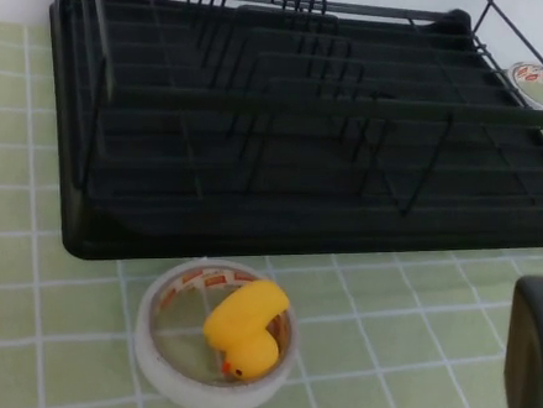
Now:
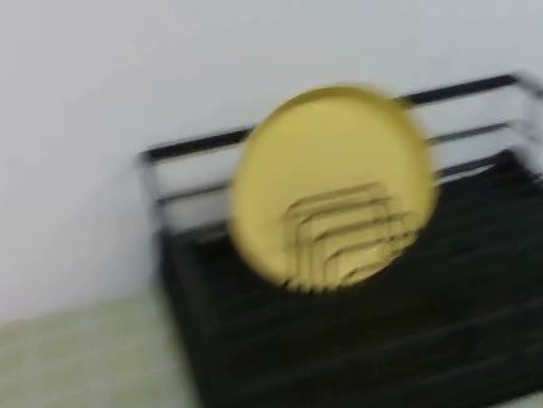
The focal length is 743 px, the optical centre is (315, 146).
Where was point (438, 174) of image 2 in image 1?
[380, 12]
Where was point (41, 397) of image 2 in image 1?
out of view
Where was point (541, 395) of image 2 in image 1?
[414, 253]
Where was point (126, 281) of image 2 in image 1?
[19, 7]
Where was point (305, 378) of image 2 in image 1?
[190, 169]
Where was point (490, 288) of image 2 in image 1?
[399, 140]
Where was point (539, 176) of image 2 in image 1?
[484, 47]
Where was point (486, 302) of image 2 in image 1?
[391, 152]
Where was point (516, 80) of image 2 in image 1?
out of view
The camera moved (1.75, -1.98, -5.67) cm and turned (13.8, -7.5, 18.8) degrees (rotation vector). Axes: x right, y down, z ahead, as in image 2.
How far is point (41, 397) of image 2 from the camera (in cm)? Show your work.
Same point in image 1: out of view, so can't triangulate
Estimated depth ≈ 62.2 cm
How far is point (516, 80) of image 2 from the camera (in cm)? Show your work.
Same point in image 1: out of view, so can't triangulate
Estimated depth ≈ 84.7 cm
